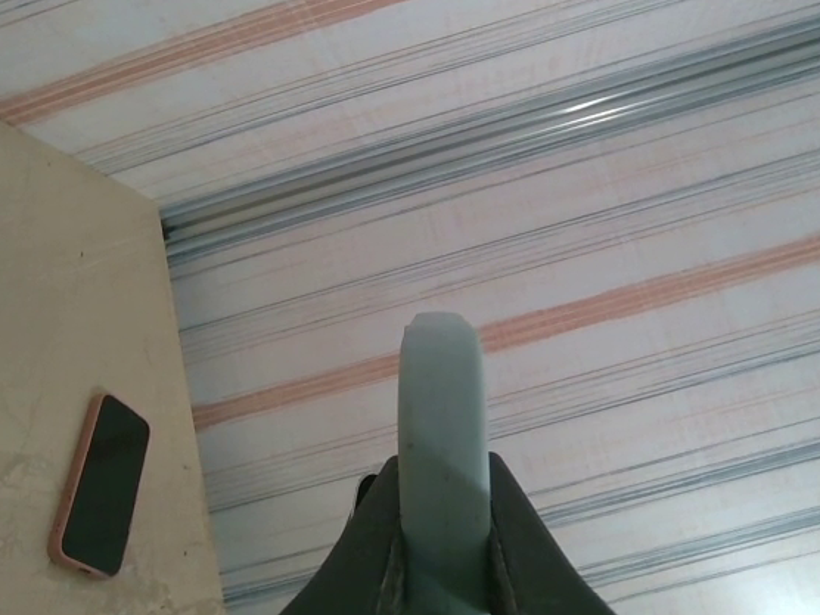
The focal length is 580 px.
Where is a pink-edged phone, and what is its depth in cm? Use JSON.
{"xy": [101, 483], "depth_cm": 48.8}
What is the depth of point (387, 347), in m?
0.741
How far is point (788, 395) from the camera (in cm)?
68.3
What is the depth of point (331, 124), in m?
0.664
